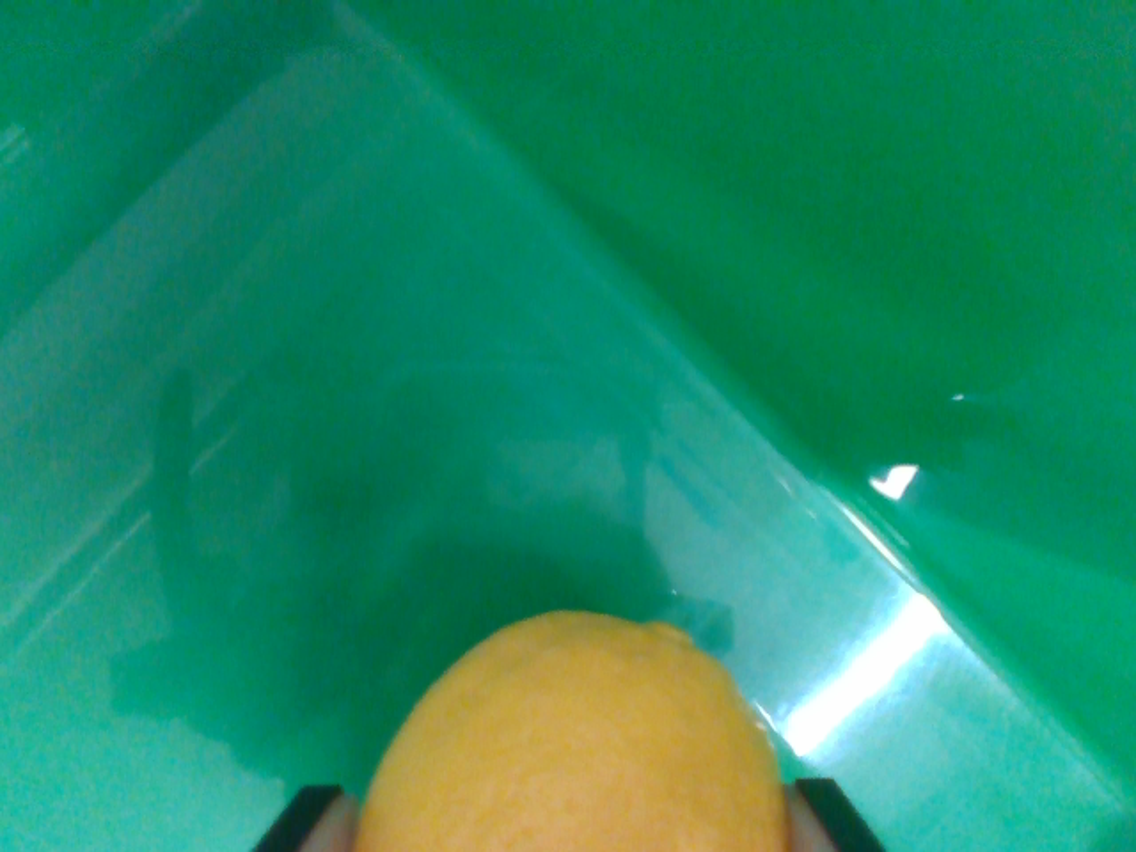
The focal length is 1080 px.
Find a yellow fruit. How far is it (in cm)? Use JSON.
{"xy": [586, 732], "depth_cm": 11.9}
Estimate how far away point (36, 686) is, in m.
0.16
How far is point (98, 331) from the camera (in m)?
0.16
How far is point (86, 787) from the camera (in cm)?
15.8
